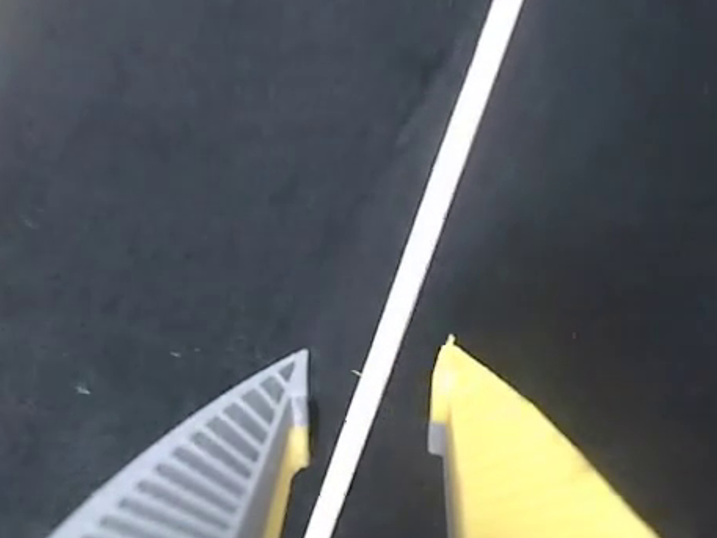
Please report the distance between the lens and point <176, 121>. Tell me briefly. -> Point <176, 121> has a depth from the camera of 0.173 m.
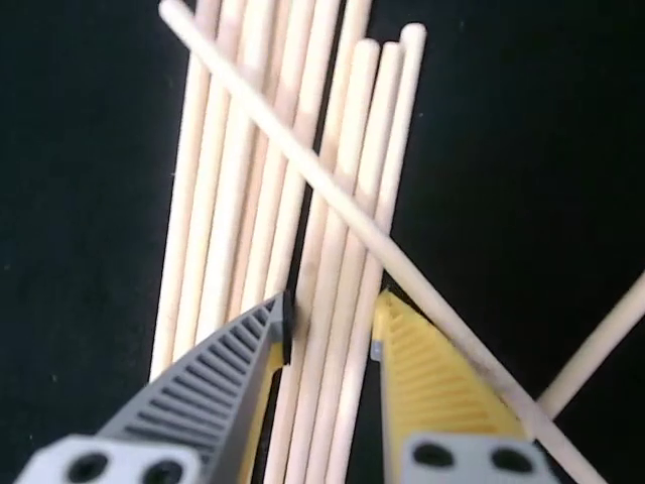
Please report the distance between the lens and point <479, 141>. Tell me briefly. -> Point <479, 141> has a depth from the camera of 0.131 m.
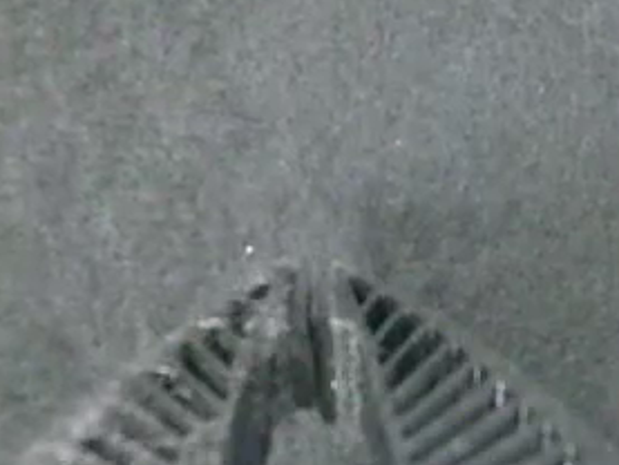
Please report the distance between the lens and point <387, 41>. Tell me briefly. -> Point <387, 41> has a depth from the camera of 0.138 m.
